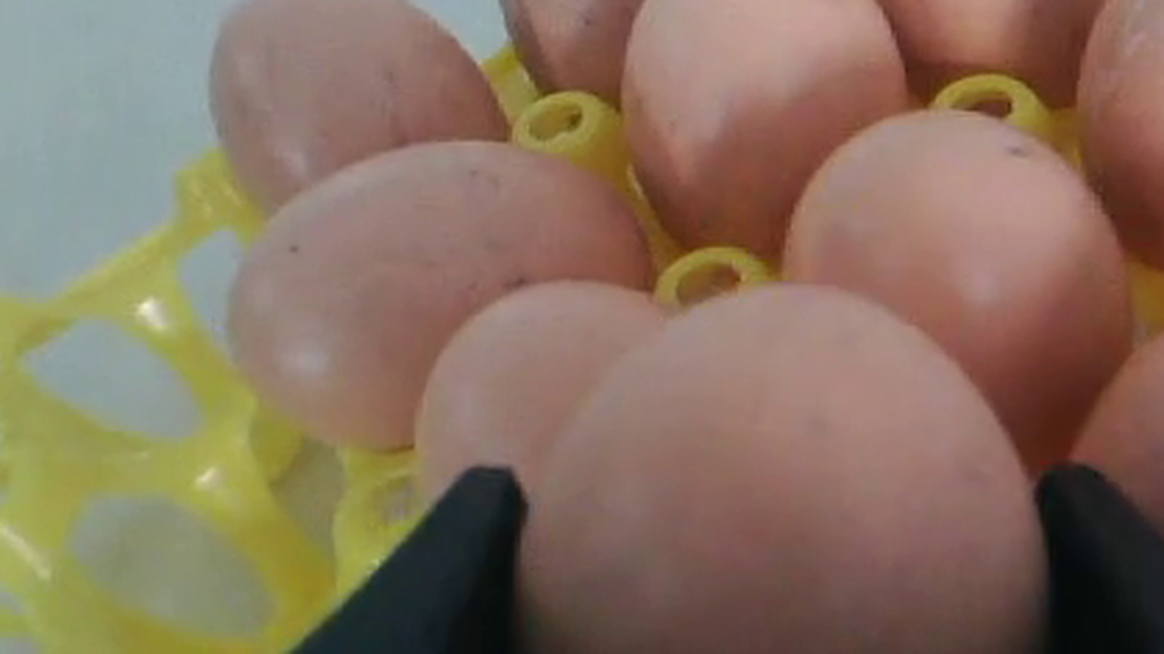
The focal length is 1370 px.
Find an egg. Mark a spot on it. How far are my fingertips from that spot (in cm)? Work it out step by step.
Where the fingertips would meet: pixel (782, 566), depth ≈ 12.0 cm
Egg: pixel (781, 594), depth ≈ 8.9 cm
Forward = object depth − fingertip depth = 8.9 − 12.0 = -3.1 cm
Right of the fingertips ≈ 0.0 cm
Down from the fingertips ≈ -0.6 cm
Distance = √(forward² + right² + down²) = √((-3.1)² + 0.0² + (-0.6)²) = 3.2 cm
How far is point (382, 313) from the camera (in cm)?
17.5
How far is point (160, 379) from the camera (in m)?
0.272
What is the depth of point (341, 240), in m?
0.179
